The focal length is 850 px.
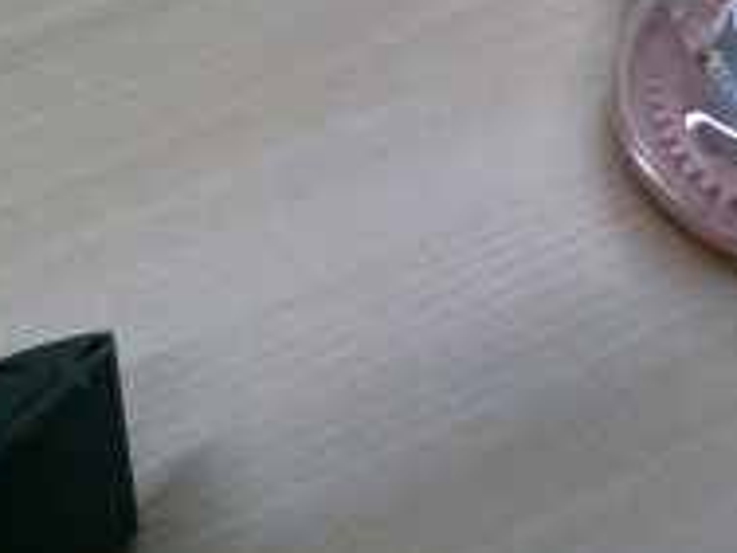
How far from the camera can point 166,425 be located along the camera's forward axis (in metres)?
0.11

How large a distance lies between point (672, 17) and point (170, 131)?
0.07 metres

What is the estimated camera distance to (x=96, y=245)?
0.12 meters

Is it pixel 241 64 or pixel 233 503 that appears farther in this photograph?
pixel 241 64

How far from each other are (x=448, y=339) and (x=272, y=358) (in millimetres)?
22

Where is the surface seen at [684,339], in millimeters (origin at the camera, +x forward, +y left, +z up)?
(103, -40, -8)

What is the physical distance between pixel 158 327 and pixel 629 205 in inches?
2.53

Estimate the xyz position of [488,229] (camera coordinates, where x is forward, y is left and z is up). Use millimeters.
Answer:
(114, -16, 6)

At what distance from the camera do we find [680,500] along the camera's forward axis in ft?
0.31

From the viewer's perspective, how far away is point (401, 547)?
0.312 feet

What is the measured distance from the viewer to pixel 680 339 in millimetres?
103

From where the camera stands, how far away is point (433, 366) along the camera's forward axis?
0.10 meters

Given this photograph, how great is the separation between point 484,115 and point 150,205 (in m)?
0.05

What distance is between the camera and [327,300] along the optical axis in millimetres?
112

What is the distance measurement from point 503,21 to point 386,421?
0.219 ft

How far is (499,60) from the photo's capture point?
0.422ft

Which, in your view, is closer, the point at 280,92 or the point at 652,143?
the point at 652,143

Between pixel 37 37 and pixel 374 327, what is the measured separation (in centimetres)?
7.4

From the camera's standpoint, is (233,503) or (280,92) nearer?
(233,503)

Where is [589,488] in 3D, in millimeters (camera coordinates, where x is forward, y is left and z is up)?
(96, -26, -25)

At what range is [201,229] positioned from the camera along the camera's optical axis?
4.70 inches
